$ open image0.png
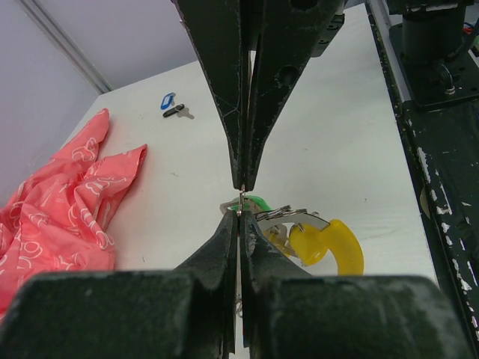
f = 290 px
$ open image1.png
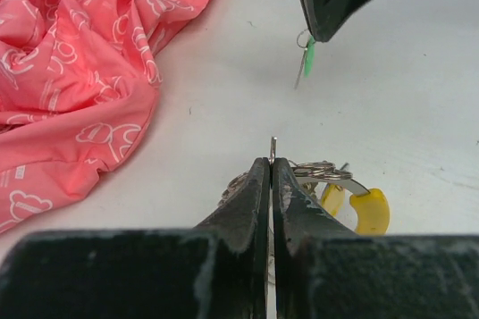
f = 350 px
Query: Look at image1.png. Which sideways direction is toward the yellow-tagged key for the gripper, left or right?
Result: right
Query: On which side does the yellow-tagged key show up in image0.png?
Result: right
